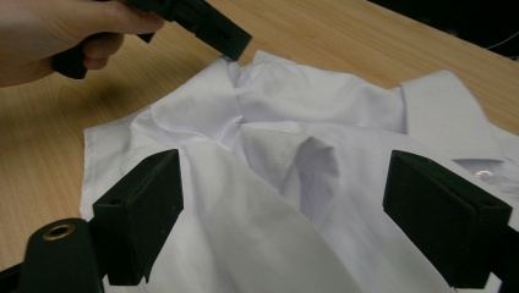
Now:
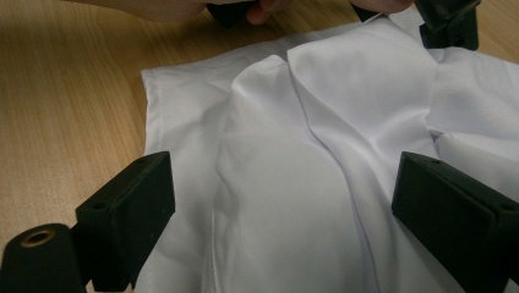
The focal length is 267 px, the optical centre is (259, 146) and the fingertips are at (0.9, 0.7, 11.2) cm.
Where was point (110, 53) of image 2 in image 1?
[66, 123]
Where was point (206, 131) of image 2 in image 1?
[124, 155]
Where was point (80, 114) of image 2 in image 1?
[49, 163]
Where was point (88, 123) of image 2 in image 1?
[54, 167]
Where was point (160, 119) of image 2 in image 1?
[94, 153]
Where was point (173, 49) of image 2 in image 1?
[108, 113]
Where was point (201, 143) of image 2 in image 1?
[119, 164]
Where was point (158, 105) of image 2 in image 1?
[92, 146]
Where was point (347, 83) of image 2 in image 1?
[188, 115]
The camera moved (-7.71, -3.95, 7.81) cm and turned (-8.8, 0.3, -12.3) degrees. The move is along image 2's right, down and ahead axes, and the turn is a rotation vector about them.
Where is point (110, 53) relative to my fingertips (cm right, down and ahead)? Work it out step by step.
Same point in image 1: (66, 123)
Lens distortion: small
Without the rotation = (66, 123) rotated by (8.8, -0.3, 12.3) degrees = (71, 38)
Shift in x = 71 - 110 = -39 px
Pixels from centre = 71 - 259 = -188 px
Depth = (focal length * move right - pixels from centre * move ahead) / shift = (267 * (-7.71) - (-188) * 7.81) / (-39) = (-2058.57 - (-1468.28)) / (-39) = -590.29 / (-39) = 15.1 cm
Right of the camera = (x - centre x) * depth / focal length = (110 - 259) * 15.1 / 267 = -8.4 cm
Down from the camera = (y - centre y) * depth / focal length = (53 - 146) * 15.1 / 267 = -5.3 cm
From the fingertips = (right, down, depth) - fingertips = (-8.4, -5.3, 15.1) - (0.9, 0.7, 11.2) = (-9.3, -6.0, 3.9) cm
Is that point where the fingertips would close? no
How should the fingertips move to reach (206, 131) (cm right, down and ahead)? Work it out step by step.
Same point in image 1: (124, 155)
Lens distortion: small
Without the rotation = (124, 155) rotated by (8.8, -0.3, 12.3) degrees = (126, 84)
Shift in x = 126 - 206 = -80 px
Pixels from centre = 126 - 259 = -133 px
Depth = (focal length * move right - pixels from centre * move ahead) / shift = (267 * (-7.71) - (-133) * 7.81) / (-80) = (-2058.57 - (-1038.73)) / (-80) = -1019.84 / (-80) = 12.7 cm
Right of the camera = (x - centre x) * depth / focal length = (206 - 259) * 12.7 / 267 = -2.5 cm
Down from the camera = (y - centre y) * depth / focal length = (131 - 146) * 12.7 / 267 = -0.7 cm
From the fingertips = (right, down, depth) - fingertips = (-2.5, -0.7, 12.7) - (0.9, 0.7, 11.2) = (-3.4, -1.4, 1.5) cm
Is that point where the fingertips would close? no
